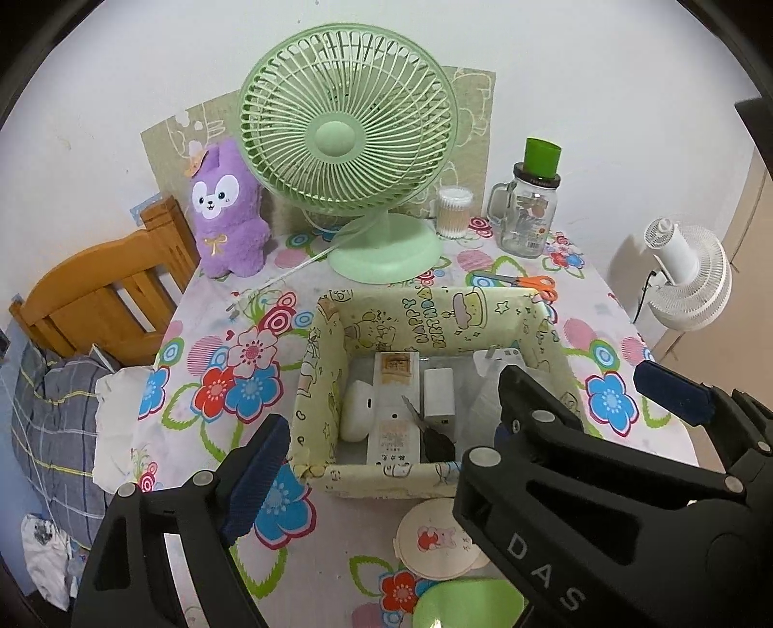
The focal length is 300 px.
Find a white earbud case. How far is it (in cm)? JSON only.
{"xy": [357, 415], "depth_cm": 23.7}
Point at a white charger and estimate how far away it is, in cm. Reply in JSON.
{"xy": [438, 393], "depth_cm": 24.8}
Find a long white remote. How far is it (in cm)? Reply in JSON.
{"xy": [393, 410], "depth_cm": 25.5}
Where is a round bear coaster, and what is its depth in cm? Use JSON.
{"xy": [435, 541], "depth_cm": 19.9}
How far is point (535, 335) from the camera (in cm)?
23.9
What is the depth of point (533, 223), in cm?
37.9
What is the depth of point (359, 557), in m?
0.199
